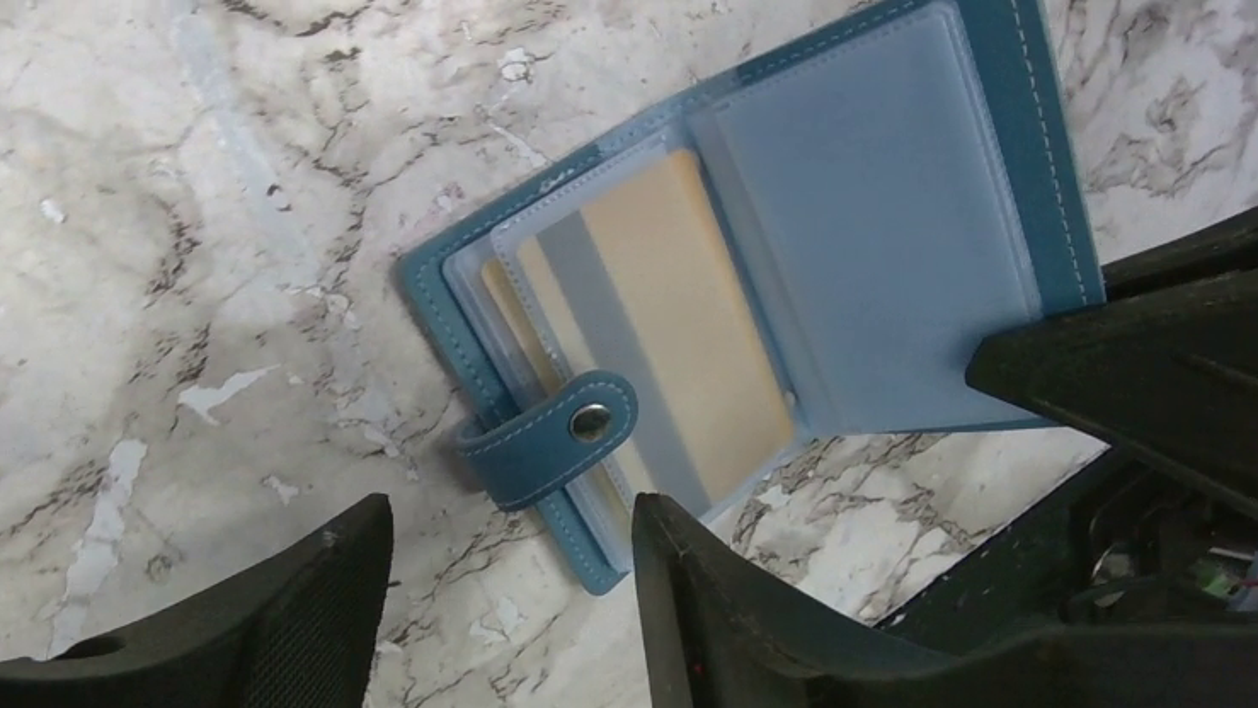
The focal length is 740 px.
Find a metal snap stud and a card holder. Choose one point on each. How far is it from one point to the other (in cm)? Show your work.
Metal snap stud: at (593, 416), depth ≈ 16.6 cm
Card holder: at (765, 262), depth ≈ 18.4 cm
Gap in the image plane ≈ 5.8 cm
Depth gap = 18.4 - 16.6 = 1.8 cm
Total distance = √(gap in the image plane² + depth gap²) = √(5.8² + 1.8²) = 6.1 cm
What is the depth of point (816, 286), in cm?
18.0
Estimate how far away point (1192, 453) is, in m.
0.150
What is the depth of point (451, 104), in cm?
16.2
